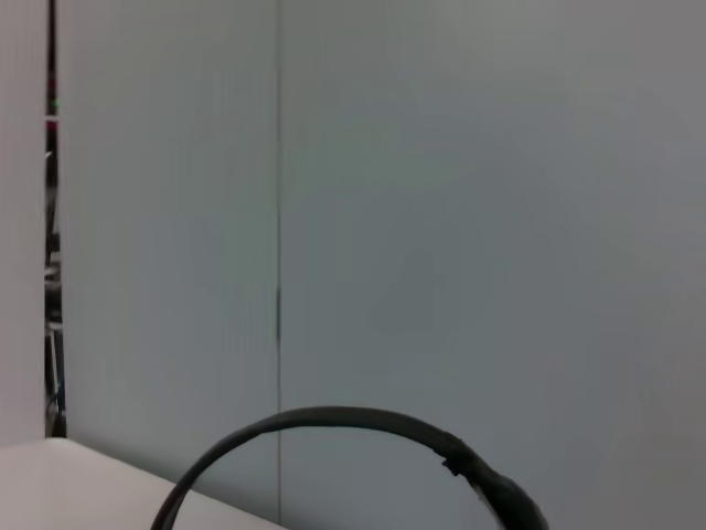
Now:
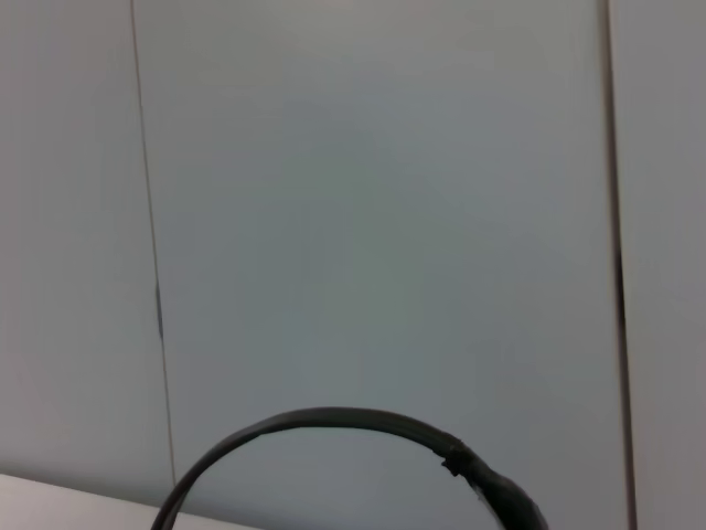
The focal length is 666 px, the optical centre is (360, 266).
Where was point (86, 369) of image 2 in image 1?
[202, 363]
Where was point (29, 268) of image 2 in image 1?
[156, 256]
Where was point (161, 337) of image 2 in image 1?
[278, 341]
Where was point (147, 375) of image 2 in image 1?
[261, 378]
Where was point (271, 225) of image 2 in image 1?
[405, 238]
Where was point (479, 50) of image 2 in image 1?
[673, 57]
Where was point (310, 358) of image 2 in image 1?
[434, 385]
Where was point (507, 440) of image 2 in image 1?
[663, 513]
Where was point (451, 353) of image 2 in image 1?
[603, 405]
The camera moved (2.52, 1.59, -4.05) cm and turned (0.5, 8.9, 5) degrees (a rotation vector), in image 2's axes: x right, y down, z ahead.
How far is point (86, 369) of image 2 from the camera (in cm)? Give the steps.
Same point in image 1: (202, 363)
Lens distortion: small
With the camera's turn undone = (202, 363) rotated by (-0.5, -8.9, -5) degrees = (97, 393)
Disparity in y = 393 − 369 = 24 px
Pixels from centre = 393 − 266 = 127 px
Depth = (focal length × move down − pixels from centre × move ahead) / disparity = (666 × 1.59 − 127 × (-4.05)) / 24 = (1058.94 − (-514.35)) / 24 = 1573.29 / 24 = 65.6 cm
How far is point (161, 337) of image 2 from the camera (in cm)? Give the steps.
Same point in image 1: (278, 341)
Lens distortion: small
With the camera's turn undone = (278, 341) rotated by (-0.5, -8.9, -5) degrees = (177, 361)
Disparity in y = 361 − 337 = 24 px
Pixels from centre = 361 − 266 = 95 px
Depth = (focal length × move down − pixels from centre × move ahead) / disparity = (666 × 1.59 − 95 × (-4.05)) / 24 = (1058.94 − (-384.75)) / 24 = 1443.69 / 24 = 60.2 cm
